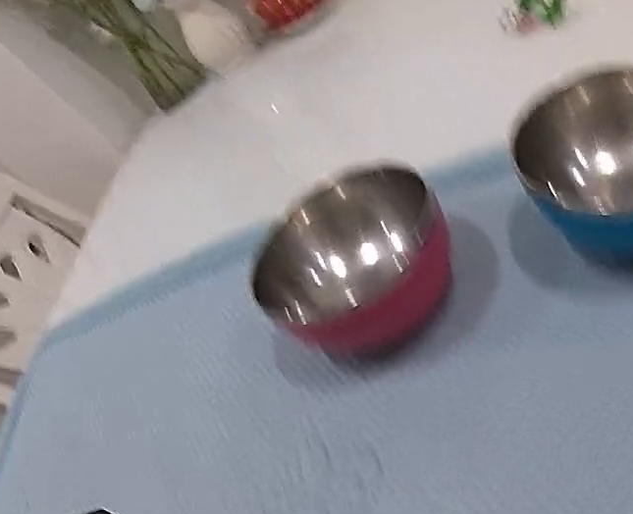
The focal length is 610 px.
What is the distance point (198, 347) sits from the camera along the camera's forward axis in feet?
1.454

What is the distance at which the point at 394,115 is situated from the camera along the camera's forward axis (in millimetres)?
535

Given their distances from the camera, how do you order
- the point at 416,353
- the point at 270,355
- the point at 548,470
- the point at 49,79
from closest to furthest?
the point at 548,470
the point at 416,353
the point at 270,355
the point at 49,79

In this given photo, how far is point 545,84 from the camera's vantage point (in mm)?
449

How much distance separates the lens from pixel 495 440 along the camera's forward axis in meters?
0.260

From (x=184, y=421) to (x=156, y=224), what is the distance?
33.2 centimetres

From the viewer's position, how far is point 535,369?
273 millimetres

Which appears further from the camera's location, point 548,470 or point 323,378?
point 323,378

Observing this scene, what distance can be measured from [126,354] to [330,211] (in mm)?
245

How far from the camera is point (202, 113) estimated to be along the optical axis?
33.72 inches

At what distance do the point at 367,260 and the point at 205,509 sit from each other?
0.179 m

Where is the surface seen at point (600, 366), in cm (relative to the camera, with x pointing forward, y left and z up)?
(25.4, -13.1, -4.5)

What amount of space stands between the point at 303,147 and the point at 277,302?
270 mm

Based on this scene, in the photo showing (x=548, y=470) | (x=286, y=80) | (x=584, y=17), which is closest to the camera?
(x=548, y=470)

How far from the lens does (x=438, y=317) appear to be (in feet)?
1.082

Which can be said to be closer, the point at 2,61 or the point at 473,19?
the point at 473,19

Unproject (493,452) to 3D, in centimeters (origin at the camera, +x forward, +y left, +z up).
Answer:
(25.6, -8.1, -8.7)

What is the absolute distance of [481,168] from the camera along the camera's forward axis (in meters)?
0.396

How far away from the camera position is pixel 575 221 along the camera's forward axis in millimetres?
257

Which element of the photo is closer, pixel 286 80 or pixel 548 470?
pixel 548 470

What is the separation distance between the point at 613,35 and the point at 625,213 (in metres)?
0.303

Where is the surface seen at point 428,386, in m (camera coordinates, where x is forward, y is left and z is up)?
(0.302, -0.058, -0.066)

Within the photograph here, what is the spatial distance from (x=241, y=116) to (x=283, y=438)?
507 millimetres
